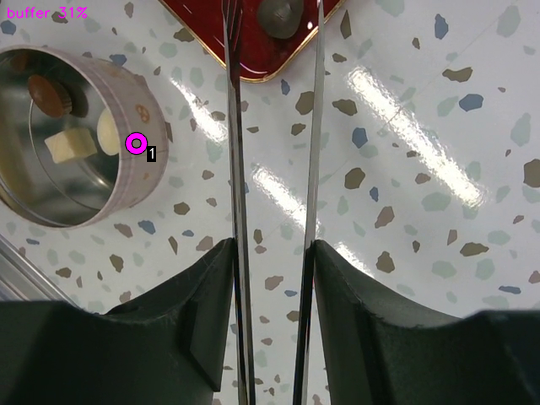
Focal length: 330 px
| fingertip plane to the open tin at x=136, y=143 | 11 cm. |
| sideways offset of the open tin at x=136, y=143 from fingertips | Left by 10 cm. |
